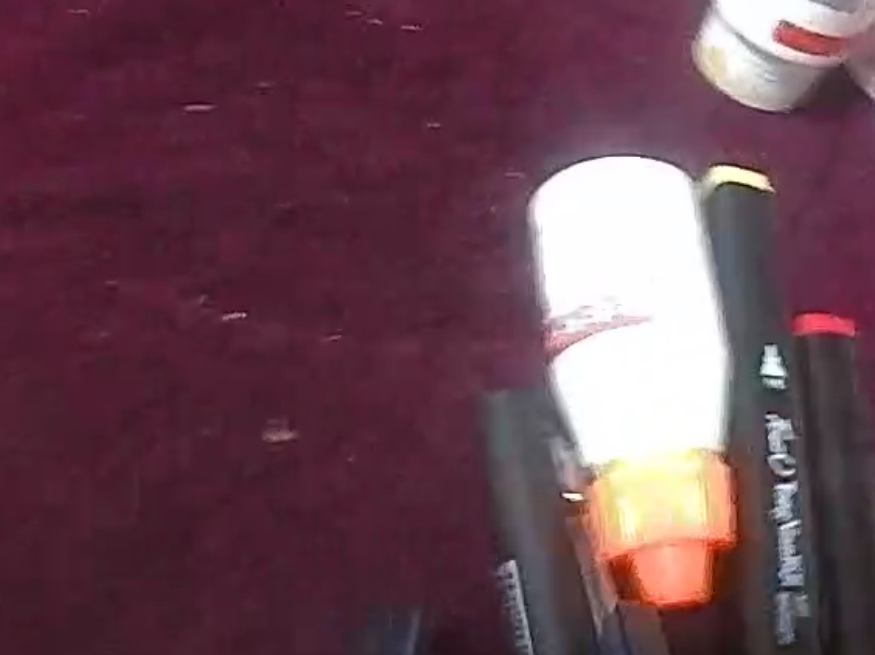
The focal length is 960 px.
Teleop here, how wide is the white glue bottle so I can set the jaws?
approximately 2.6 centimetres

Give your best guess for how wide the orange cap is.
approximately 2.0 centimetres

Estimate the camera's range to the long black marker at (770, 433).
approximately 14.6 centimetres

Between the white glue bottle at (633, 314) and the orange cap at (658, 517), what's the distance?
approximately 3.1 centimetres

